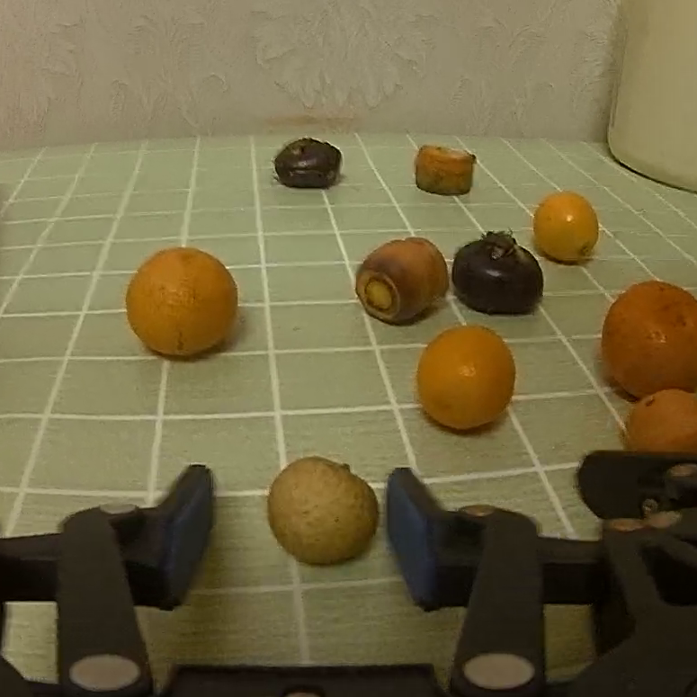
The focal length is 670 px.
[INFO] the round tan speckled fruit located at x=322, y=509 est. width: 2.8 centimeters
